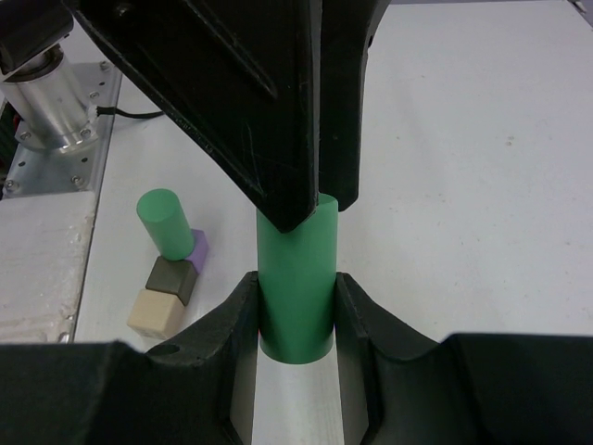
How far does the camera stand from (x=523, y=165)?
0.421 metres

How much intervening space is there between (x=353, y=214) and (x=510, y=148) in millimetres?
225

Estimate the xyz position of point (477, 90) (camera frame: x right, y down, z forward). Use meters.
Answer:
(0.238, -0.189, 0.494)

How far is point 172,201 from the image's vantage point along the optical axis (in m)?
0.255

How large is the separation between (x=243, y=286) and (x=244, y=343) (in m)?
0.046

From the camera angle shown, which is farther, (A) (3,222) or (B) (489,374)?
(A) (3,222)

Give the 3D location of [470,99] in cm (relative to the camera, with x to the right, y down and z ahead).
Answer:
(22.2, -17.2, 48.3)

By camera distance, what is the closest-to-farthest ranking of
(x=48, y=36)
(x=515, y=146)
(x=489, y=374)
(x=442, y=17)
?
1. (x=489, y=374)
2. (x=48, y=36)
3. (x=515, y=146)
4. (x=442, y=17)

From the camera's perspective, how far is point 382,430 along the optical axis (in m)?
0.065

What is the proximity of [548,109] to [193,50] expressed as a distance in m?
0.537

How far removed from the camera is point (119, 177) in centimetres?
37.2

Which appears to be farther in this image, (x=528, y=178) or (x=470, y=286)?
(x=528, y=178)

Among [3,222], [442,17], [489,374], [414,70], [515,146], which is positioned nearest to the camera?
[489,374]

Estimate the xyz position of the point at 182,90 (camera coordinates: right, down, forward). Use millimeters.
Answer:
(-33, -37, 98)

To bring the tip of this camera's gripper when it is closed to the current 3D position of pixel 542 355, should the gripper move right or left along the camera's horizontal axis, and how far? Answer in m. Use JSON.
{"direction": "right", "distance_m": 0.024}

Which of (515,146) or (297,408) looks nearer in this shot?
(297,408)

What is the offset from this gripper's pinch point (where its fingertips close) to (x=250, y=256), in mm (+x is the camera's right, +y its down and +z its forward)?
(-48, 8, 187)

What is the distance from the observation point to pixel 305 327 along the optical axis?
0.130 metres

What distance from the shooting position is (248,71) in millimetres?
95

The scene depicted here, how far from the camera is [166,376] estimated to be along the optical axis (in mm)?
44

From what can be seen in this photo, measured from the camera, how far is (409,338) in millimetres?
79

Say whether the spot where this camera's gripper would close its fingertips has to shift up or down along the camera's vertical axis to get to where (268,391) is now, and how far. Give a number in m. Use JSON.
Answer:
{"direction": "down", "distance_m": 0.107}

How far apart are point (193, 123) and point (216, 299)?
23.4 cm

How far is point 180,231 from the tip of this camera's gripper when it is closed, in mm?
156

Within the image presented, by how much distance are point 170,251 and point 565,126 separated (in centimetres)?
49.9

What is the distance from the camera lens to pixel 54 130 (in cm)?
35.7

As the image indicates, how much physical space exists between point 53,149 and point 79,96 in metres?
0.060
